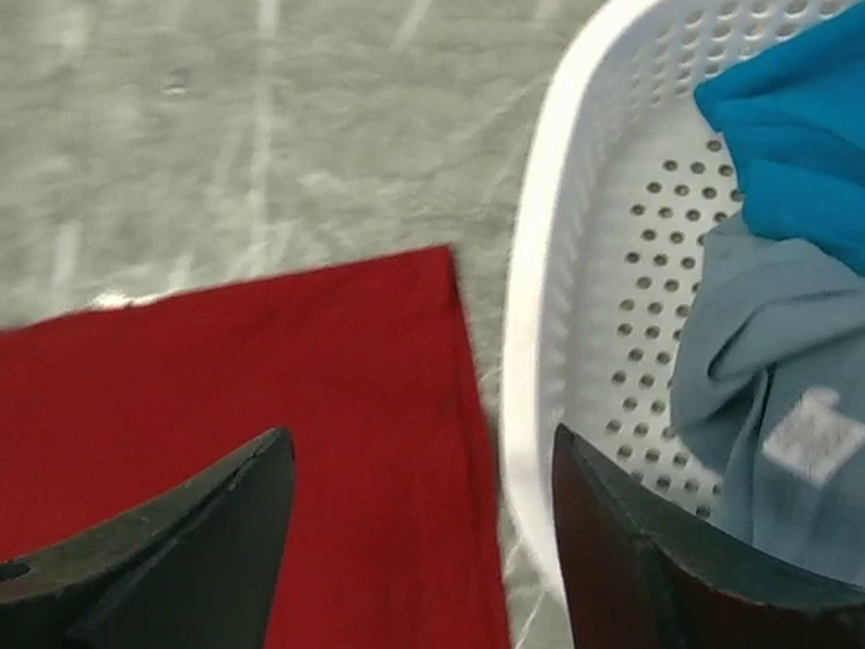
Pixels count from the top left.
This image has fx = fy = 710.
State whether the red cloth seen at <8, 441> lies to the right or left of the small white label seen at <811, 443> as seen in the image. left
So in this frame, is the gripper off to the left or the right of the white perforated basket seen at <628, 182>? left
Take the white perforated basket seen at <628, 182> as the reference point: in the frame, is the red cloth seen at <8, 441> up or down from it? down
If the robot picked up the small white label, which way would it have to carry it in the image to reach the white perforated basket seen at <628, 182>, down or up? up
The small white label is fixed. To meet it, should the white perforated basket seen at <628, 182> go farther from the camera or closer to the camera? Reply with one of those two words. closer
The red cloth seen at <8, 441> is fixed. To meet it, should the small white label go farther from the camera or closer to the camera? Reply with one of those two words. farther
